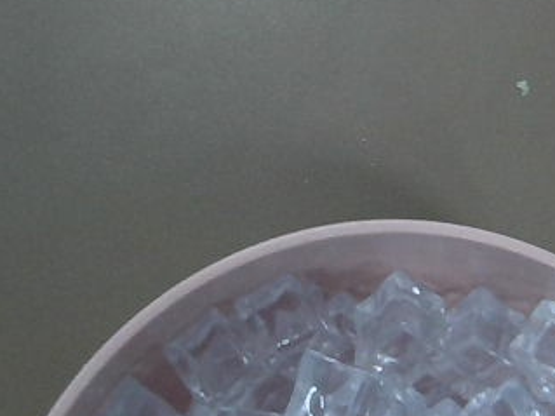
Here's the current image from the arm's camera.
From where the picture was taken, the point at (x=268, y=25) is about 31.0 centimetres away.
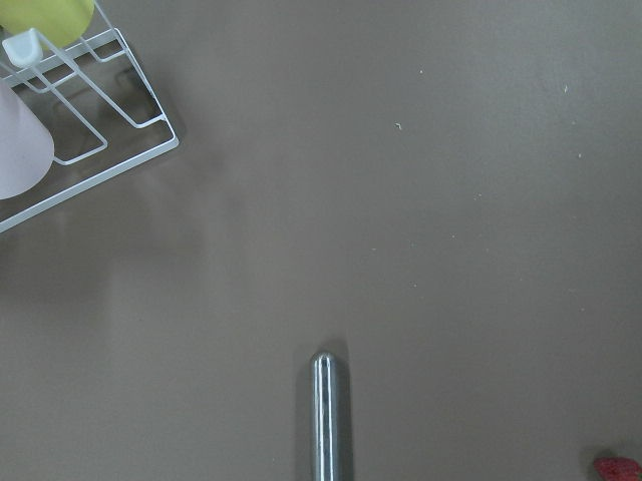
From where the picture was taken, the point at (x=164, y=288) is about 40.8 centimetres away.
